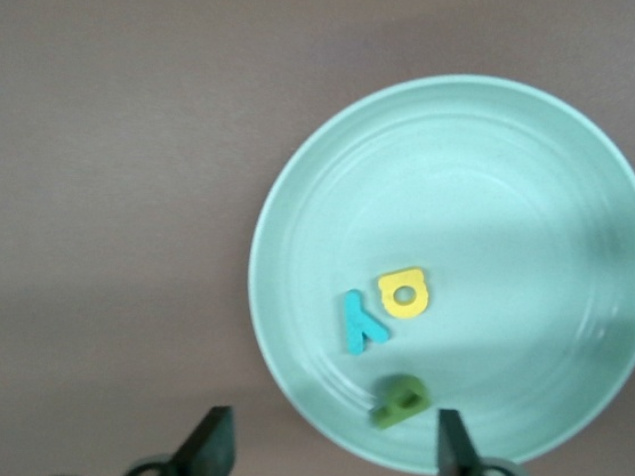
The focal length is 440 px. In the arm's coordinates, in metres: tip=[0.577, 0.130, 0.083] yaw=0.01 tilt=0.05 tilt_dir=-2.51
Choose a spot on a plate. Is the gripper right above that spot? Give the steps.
Plate: pixel (472, 179)
Spot straight below the gripper: (351, 354)
Gap right in the picture ≈ 0.064 m
Gap up in the picture ≈ 0.093 m
Picture right, in the arm's axes = (cos(yaw), sin(yaw)) = (cos(0.01), sin(0.01)) = (1.000, 0.010)
Picture up, in the arm's axes = (-sin(yaw), cos(yaw)) = (-0.010, 1.000)
Move = gap right × picture right + gap up × picture up = 0.064 × (1.000, 0.010) + 0.093 × (-0.010, 1.000) = (0.063, 0.094) m
Goal = tip + move = (0.577, 0.130) + (0.063, 0.094) = (0.640, 0.224) m
Distance to move = √(0.063² + 0.094²) = 0.113 m
Lined up (within 0.02 m)? 0.113 ≥ 0.02, so no
